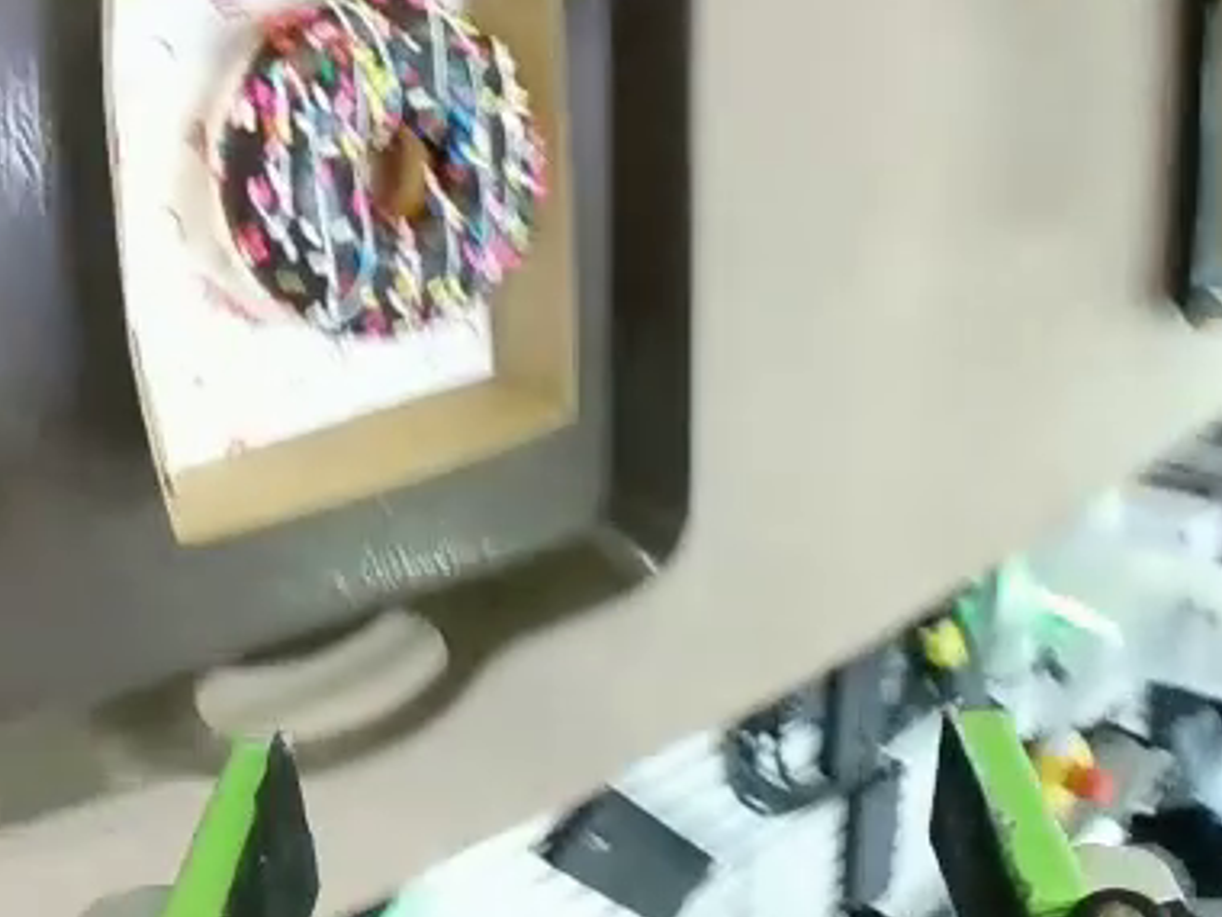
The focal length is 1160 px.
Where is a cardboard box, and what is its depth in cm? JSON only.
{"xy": [393, 448], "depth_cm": 33.0}
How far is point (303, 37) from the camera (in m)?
0.271
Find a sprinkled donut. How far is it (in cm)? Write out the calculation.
Position in the image: (381, 175)
Edge pixels: (321, 1), (428, 321)
Apparent size = √((428 - 321)² + (321 - 1)²) = 337 px
Actual size ≈ 8.7 cm
Distance = focal length × actual size / apparent size = 1160 × 8.7 / 337 = 29.9 cm
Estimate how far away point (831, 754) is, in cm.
84.3
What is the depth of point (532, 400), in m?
0.361
